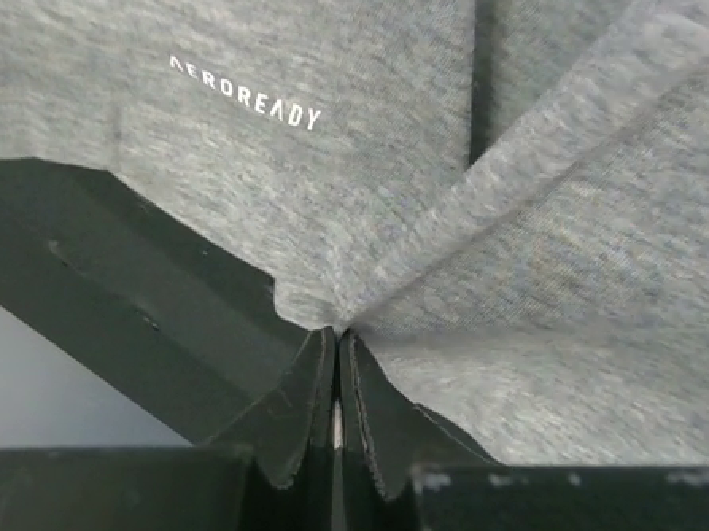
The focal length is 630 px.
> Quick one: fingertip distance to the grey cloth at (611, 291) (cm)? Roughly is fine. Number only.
7
